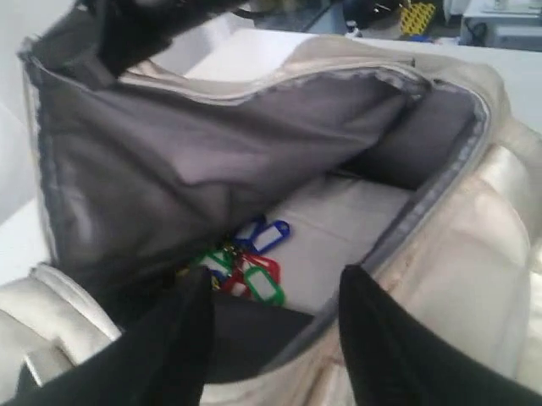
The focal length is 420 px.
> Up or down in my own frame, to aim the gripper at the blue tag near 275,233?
Go down.
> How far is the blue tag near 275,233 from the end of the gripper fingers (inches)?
My estimate: 10.8 inches.
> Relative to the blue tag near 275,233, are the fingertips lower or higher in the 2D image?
The fingertips are lower in the 2D image.
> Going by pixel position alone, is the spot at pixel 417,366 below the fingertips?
Yes.
